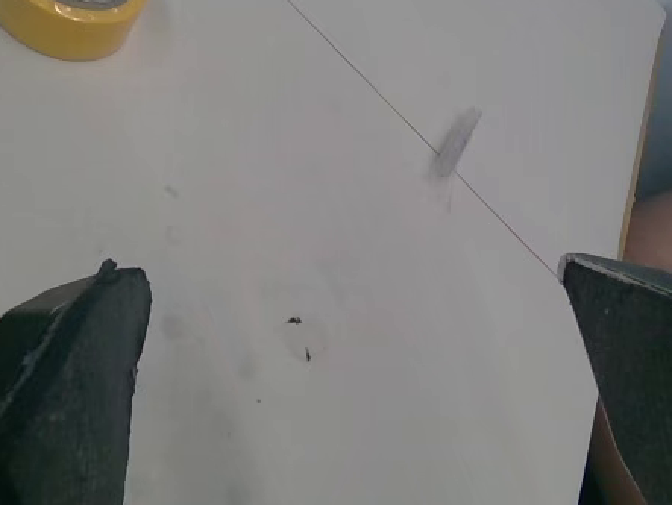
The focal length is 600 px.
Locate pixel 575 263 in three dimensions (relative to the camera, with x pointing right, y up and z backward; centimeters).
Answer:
(3.9, -0.2, -9.9)

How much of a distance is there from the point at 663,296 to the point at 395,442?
157mm

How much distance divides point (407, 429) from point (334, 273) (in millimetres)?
64

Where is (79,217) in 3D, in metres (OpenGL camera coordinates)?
(-0.078, 0.011, -0.177)

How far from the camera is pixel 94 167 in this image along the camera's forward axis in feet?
0.609

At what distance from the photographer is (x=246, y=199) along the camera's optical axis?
0.219 metres

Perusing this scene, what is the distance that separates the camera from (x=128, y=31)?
0.644 feet

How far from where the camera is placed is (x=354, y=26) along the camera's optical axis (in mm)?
302

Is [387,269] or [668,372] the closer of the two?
[668,372]

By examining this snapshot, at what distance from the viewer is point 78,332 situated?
7.1cm

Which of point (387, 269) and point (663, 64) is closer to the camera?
point (387, 269)

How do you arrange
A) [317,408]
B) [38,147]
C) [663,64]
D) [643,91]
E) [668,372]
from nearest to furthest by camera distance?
[668,372] < [38,147] < [317,408] < [643,91] < [663,64]

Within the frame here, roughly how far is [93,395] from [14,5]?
14.8 cm

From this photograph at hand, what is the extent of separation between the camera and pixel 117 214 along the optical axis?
18.5 cm

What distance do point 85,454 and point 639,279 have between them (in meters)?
0.074

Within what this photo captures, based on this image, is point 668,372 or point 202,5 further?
point 202,5

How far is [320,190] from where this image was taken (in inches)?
9.62

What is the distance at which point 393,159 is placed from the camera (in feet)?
0.923

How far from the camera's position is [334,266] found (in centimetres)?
23.4

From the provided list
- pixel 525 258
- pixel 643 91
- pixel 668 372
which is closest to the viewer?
pixel 668 372

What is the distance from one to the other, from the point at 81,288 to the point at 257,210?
14.0cm

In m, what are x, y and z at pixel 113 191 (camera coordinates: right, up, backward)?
(-0.071, 0.020, -0.187)

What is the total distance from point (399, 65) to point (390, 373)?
0.167 metres
